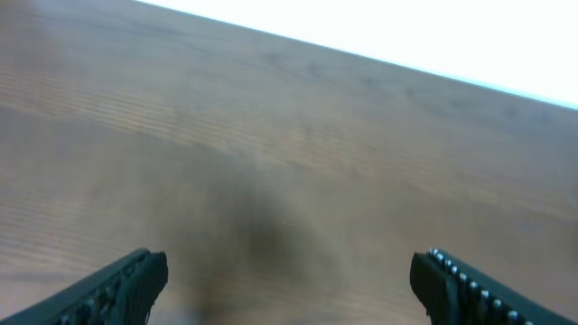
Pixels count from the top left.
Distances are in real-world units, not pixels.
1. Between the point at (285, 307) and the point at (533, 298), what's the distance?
Approx. 31.3 cm.
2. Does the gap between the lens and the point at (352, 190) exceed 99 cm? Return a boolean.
False
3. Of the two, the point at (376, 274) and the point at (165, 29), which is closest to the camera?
The point at (376, 274).
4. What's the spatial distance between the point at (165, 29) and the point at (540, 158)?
Approx. 74.7 cm.
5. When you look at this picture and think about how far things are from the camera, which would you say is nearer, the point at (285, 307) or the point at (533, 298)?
The point at (285, 307).
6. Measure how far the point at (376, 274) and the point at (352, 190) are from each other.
Approx. 11.4 cm.
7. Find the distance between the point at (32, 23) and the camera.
Approx. 47.9 cm.
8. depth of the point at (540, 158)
Approx. 54.7 cm.
